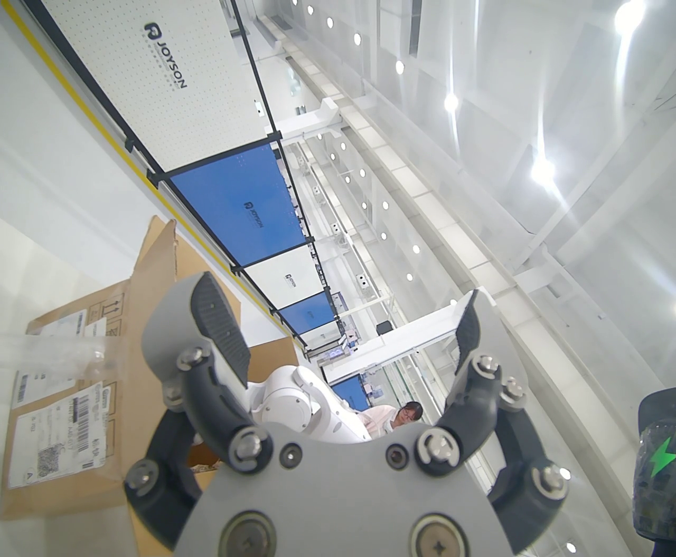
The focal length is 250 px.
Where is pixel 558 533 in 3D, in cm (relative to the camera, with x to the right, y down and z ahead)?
(691.1, 828.0, 702.6)

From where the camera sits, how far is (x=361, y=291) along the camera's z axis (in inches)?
422.01

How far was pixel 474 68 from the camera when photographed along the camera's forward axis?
729.0cm

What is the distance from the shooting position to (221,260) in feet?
9.901

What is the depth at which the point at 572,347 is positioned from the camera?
741.8 centimetres

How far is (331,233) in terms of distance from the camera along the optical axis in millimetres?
11048

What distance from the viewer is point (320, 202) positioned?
11476mm

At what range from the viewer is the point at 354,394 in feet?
27.476

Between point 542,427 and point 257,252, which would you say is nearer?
point 257,252

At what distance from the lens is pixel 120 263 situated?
4.574ft

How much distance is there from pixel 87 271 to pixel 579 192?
9.113 metres

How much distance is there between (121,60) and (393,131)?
1117.9 cm

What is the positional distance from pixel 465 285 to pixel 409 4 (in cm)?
980.7

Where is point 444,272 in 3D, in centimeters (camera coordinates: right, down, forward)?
(380.6, -20.8, 960.3)

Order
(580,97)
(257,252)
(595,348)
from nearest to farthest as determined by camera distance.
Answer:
(257,252), (580,97), (595,348)

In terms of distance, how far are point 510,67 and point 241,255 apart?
860.7 centimetres

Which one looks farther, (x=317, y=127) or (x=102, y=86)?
(x=317, y=127)

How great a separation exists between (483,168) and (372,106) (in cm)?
610.1

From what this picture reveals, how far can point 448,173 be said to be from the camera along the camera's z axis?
372.12 inches

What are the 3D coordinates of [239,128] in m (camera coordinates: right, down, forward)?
(-0.893, -1.272, 2.087)

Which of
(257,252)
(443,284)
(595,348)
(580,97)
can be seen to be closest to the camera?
(257,252)

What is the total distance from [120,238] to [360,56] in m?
13.550

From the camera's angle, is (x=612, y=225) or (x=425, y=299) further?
(x=425, y=299)
